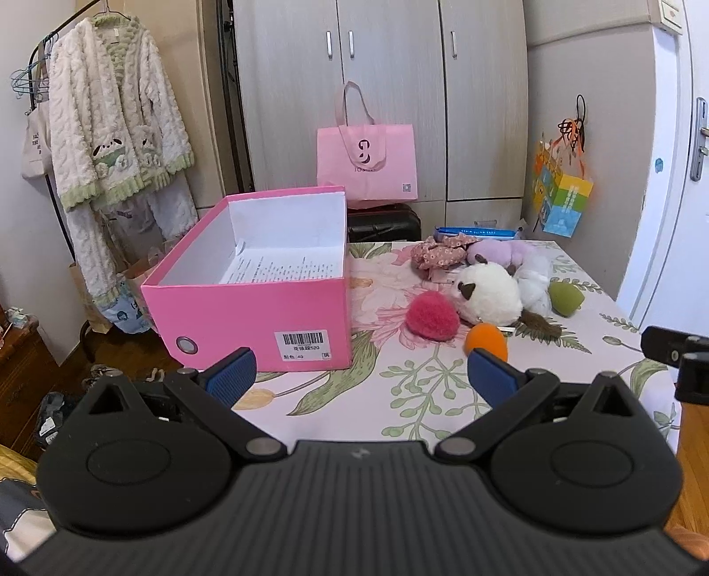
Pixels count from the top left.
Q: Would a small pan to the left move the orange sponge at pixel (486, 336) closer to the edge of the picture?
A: yes
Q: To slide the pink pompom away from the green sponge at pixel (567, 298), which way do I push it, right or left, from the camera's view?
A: left
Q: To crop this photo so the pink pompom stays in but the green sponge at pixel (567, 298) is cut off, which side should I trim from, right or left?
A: right
